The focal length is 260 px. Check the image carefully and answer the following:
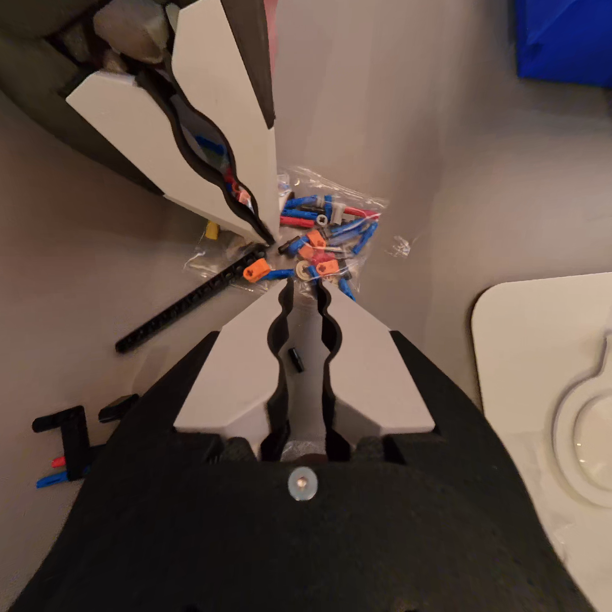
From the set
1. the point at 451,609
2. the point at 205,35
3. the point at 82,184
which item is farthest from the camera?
the point at 82,184

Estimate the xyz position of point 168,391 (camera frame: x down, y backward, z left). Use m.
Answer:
(0.024, -0.072, 0.038)

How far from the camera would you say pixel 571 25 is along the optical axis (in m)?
0.154

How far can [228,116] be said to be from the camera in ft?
0.341

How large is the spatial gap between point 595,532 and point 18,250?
41.0 cm

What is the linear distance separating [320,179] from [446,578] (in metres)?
0.188

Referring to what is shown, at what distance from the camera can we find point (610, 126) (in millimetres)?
201

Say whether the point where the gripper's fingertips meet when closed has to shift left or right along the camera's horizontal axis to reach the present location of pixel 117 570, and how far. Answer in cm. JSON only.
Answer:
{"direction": "left", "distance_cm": 2.9}

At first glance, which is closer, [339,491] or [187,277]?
[339,491]

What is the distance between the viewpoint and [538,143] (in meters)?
0.194

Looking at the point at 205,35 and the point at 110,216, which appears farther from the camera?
the point at 110,216

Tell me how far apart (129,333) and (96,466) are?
11.7 cm

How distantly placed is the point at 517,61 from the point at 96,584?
33.7 centimetres

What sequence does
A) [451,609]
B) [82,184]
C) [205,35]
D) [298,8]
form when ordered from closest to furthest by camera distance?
[451,609]
[205,35]
[82,184]
[298,8]

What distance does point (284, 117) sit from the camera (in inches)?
6.95

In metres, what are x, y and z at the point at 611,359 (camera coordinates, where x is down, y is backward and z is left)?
(0.037, -0.178, -0.212)

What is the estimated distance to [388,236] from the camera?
0.583ft

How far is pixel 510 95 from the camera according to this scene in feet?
0.638

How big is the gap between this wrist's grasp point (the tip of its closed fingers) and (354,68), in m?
0.162

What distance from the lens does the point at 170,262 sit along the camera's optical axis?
0.532ft

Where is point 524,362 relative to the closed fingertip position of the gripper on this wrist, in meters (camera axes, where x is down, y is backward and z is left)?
(0.054, -0.024, -0.150)

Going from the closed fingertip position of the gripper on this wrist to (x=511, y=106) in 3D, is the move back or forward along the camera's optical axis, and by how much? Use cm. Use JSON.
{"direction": "forward", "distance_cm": 4.1}

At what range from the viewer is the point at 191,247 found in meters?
0.164

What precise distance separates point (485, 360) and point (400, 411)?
5.72 inches

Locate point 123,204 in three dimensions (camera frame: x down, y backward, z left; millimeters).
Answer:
(-64, -162, 115)

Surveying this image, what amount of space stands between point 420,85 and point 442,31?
4.9cm

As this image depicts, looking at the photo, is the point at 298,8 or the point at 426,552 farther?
the point at 298,8
